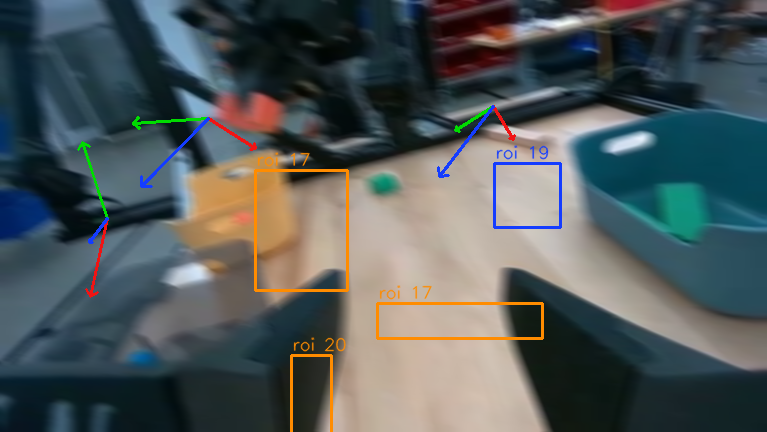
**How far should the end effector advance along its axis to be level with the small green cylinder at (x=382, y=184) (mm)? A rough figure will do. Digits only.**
437

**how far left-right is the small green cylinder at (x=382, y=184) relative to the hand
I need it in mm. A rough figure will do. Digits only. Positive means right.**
-14

